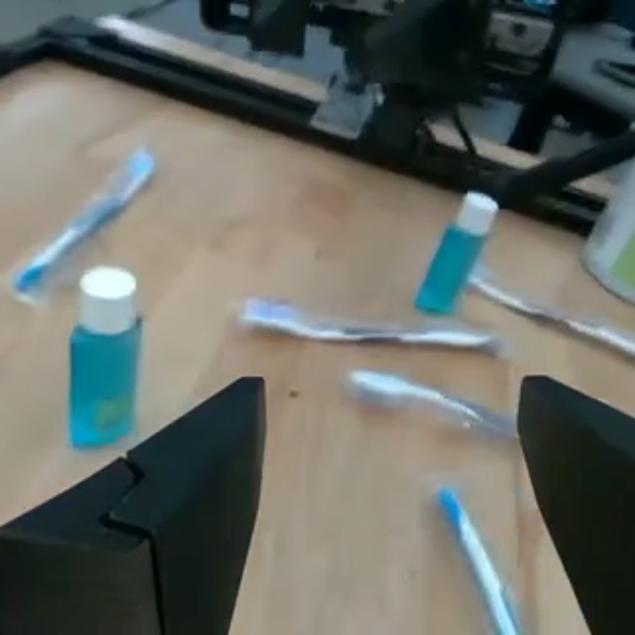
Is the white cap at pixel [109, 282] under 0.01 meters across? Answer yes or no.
no
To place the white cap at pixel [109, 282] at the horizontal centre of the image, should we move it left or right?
right
